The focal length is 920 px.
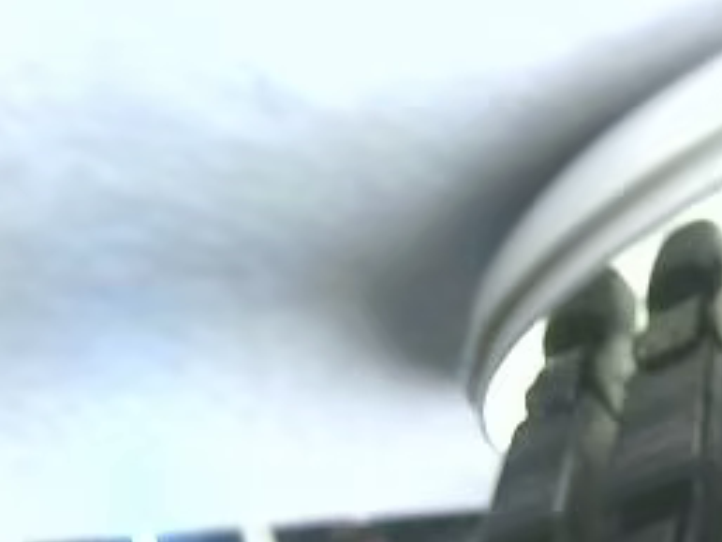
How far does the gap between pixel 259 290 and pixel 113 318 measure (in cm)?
3.0

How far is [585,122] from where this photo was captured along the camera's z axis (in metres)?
0.194

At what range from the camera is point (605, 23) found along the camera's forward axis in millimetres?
171

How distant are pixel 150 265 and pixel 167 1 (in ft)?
0.222

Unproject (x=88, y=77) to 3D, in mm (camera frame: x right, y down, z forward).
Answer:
(-38, -27, 156)

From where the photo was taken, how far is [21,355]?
22.2 centimetres

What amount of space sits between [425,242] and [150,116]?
0.073m

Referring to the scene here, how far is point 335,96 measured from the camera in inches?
6.77

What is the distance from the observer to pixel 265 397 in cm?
27.4

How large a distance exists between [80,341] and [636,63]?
13.2cm

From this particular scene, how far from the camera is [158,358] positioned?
237mm

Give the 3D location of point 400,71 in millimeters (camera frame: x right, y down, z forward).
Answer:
(7, -33, 170)

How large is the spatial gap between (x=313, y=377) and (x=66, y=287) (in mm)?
83

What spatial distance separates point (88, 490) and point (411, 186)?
158 millimetres

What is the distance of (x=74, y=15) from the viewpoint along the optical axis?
0.146m

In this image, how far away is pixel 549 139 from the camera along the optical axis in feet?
0.642

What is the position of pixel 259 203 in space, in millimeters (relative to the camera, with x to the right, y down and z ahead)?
(-18, -12, 194)

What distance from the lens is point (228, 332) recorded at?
23.5 cm
